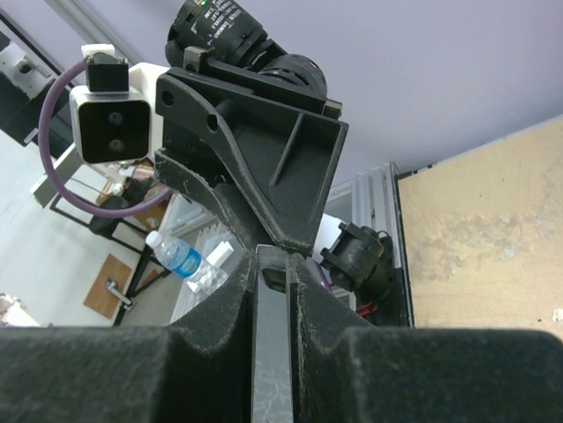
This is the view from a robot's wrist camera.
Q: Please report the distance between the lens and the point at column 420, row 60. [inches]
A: 25.4 in.
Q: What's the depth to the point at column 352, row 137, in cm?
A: 78.1 cm.
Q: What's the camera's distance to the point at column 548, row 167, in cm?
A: 59.2 cm.
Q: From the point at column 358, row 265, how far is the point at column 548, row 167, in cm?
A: 34.1 cm.
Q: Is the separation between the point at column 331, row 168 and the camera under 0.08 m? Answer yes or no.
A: No.
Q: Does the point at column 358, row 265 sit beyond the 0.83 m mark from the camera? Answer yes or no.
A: No.
